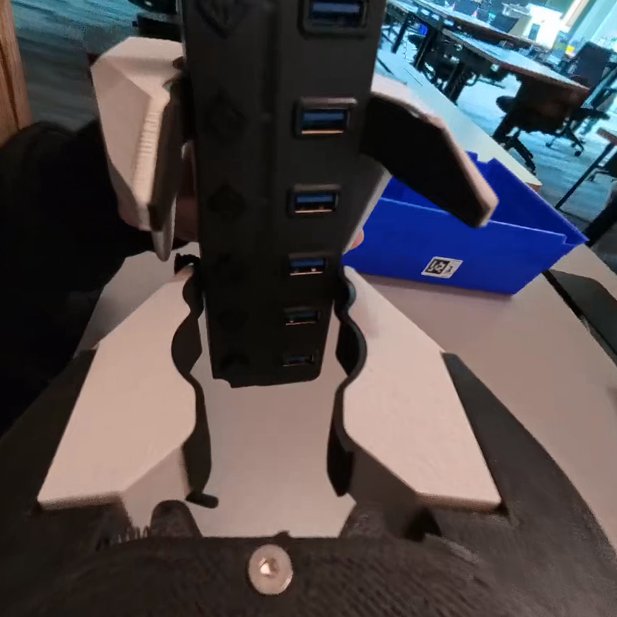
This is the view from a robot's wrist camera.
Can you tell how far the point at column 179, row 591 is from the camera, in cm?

I'd estimate 4.7 centimeters.

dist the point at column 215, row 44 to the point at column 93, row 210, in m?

Somewhere around 0.163 meters.

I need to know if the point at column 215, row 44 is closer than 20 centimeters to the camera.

Yes

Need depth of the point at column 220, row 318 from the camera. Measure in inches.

I'd estimate 5.2 inches.

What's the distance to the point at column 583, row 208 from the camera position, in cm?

Close to 354.5 centimeters.

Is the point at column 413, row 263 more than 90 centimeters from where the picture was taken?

No

